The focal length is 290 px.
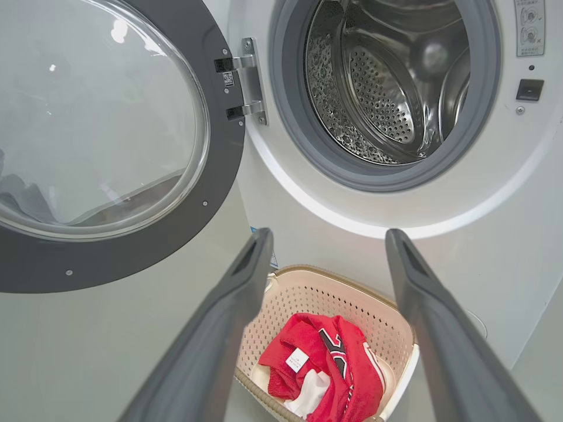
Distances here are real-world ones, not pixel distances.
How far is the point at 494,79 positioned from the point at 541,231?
18.2 cm

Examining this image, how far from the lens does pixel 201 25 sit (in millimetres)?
396

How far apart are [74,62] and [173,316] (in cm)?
53.6

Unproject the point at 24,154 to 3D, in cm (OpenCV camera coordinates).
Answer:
(-26.6, -5.9, 32.1)

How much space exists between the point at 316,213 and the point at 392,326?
22.7cm

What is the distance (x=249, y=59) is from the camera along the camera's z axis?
1.496ft

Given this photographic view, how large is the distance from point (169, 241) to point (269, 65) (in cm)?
30.9

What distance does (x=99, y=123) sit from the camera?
35.4cm

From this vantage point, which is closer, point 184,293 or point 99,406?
point 99,406

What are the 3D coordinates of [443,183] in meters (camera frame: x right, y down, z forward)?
(0.215, -0.037, 0.362)

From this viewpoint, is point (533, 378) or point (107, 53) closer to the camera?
point (107, 53)

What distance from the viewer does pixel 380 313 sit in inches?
18.08

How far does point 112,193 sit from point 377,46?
2.006 ft

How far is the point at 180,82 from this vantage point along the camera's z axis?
1.294 ft

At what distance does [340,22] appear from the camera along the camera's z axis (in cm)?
63.4

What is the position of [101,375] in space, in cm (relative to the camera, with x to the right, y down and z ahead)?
(-34.2, 31.3, 57.8)

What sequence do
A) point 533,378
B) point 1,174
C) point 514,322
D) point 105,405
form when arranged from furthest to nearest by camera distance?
point 105,405
point 533,378
point 514,322
point 1,174

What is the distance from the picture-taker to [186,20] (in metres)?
0.381

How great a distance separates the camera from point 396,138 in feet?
2.351

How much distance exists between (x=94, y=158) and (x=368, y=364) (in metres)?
0.446

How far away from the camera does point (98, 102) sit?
1.136ft

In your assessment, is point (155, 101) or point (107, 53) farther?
point (155, 101)

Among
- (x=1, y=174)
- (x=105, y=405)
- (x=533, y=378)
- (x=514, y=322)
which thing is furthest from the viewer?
(x=105, y=405)
